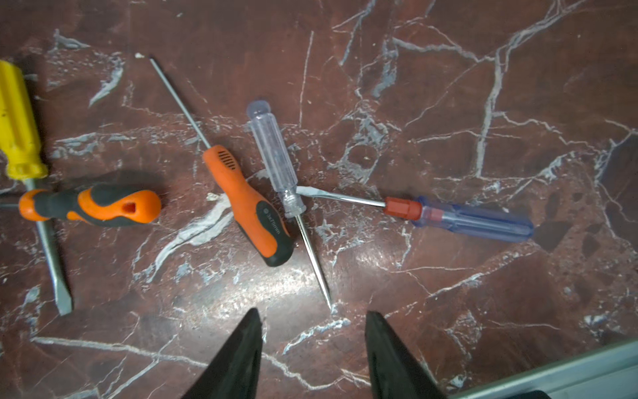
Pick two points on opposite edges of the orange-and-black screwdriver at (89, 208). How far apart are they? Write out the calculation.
Physical size ≈ 2.1 cm
Edge pixels: (89, 188), (89, 223)
Apparent size = 223 − 188 = 35 px
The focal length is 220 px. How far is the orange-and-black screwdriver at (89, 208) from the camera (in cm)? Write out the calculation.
Distance = focal length × physical size / apparent size = 220 × 2.1 / 35 = 13.2 cm
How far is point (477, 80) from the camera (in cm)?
15.9
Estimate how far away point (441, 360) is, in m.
0.178
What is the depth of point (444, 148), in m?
0.163
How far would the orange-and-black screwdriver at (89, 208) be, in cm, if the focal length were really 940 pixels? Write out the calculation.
Distance = focal length × physical size / apparent size = 940 × 2.1 / 35 = 56.4 cm
